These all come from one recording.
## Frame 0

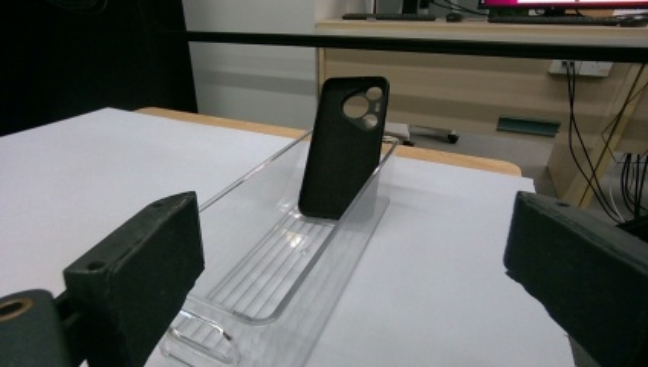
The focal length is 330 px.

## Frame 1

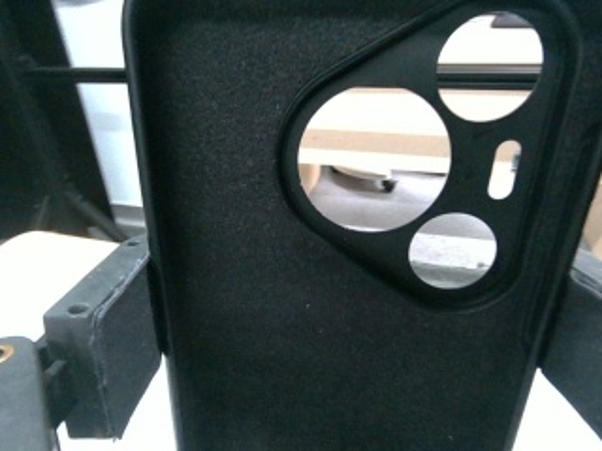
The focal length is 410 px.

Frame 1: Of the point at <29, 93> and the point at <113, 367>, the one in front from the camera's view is the point at <113, 367>.
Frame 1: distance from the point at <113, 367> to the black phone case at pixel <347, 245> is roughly 47 mm
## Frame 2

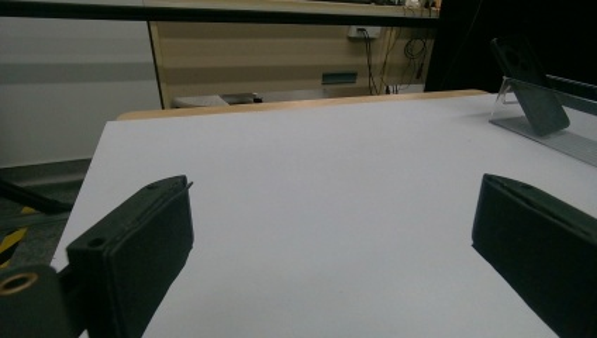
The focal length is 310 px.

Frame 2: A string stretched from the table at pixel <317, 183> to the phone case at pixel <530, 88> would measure 357 mm.
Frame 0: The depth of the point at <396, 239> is 317 mm.
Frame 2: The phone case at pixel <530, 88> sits 428 mm from the camera.
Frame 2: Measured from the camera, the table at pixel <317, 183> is 306 mm away.
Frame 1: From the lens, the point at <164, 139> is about 71 mm away.
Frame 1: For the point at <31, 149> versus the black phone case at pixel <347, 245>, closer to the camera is the black phone case at pixel <347, 245>.
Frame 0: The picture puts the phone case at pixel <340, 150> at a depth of 359 mm.
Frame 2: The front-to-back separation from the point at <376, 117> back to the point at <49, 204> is 686 mm.
